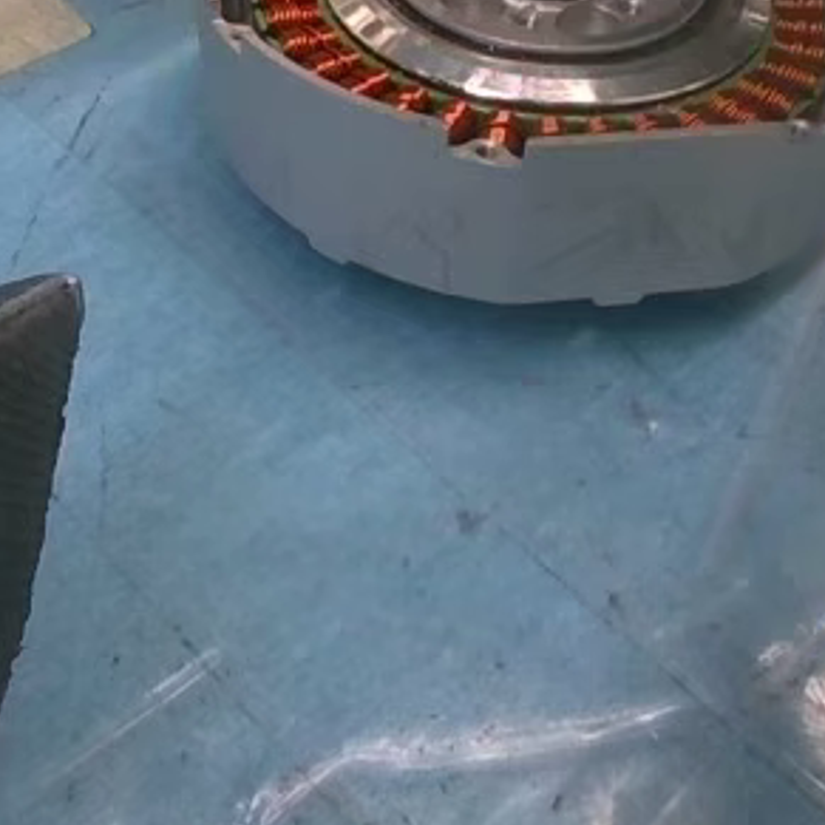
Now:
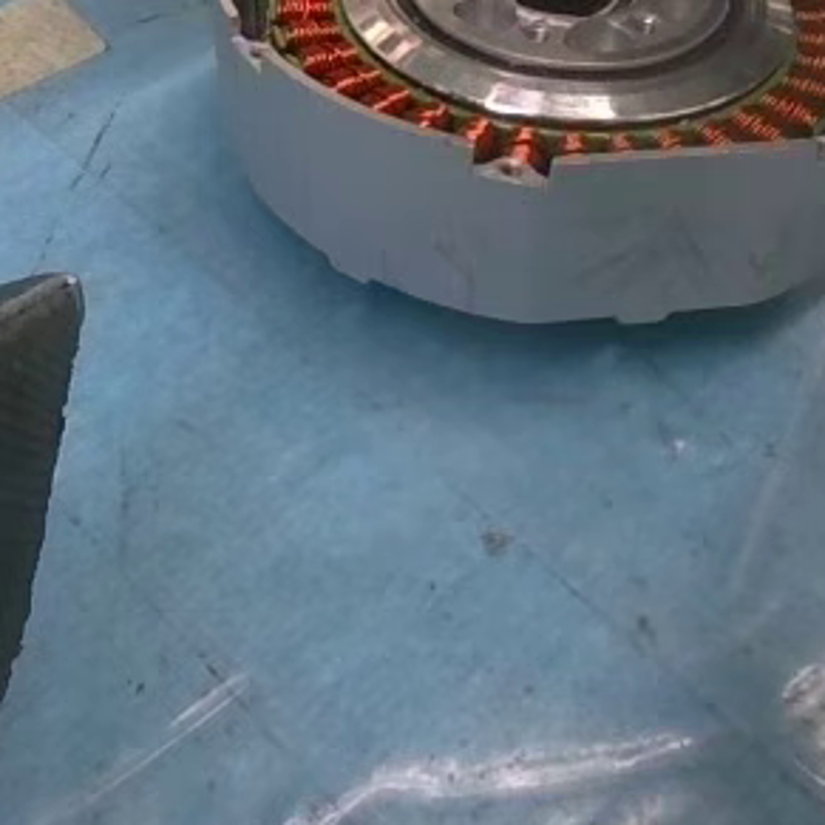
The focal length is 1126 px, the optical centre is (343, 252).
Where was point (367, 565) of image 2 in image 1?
[342, 542]
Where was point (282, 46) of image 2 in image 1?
[263, 29]
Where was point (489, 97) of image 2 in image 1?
[468, 81]
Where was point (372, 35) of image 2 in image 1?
[355, 20]
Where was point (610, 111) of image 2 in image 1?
[588, 95]
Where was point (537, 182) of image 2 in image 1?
[511, 164]
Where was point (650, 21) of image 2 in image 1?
[635, 3]
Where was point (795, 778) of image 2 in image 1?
[760, 751]
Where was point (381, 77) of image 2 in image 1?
[360, 60]
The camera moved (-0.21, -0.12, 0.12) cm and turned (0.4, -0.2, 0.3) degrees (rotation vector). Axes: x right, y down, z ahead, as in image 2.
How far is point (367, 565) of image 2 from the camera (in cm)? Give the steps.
Match in image 1: (342, 542)
Lens distortion: small
Without the rotation = (342, 542) rotated by (-0.4, 0.2, -0.3) degrees = (347, 550)
Parallax in x = 347 − 367 = -20 px
Pixels from centre = 347 − 343 = 4 px
Depth = (focal length × move right − pixels from centre × move ahead) ÷ parallax = (1126 × (-0.21) − 4 × 0.12) ÷ (-20) = (-236.46 − 0.48) ÷ (-20) = -236.94 ÷ (-20) = 11.8 cm
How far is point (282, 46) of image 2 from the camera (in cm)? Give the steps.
Match in image 1: (263, 29)
Lens distortion: small
Without the rotation = (263, 29) rotated by (-0.4, 0.2, -0.3) degrees = (266, 38)
Parallax in x = 266 − 282 = -16 px
Pixels from centre = 266 − 343 = -77 px
Depth = (focal length × move right − pixels from centre × move ahead) ÷ parallax = (1126 × (-0.21) − (-77) × 0.12) ÷ (-16) = (-236.46 − (-9.24)) ÷ (-16) = -227.22 ÷ (-16) = 14.2 cm
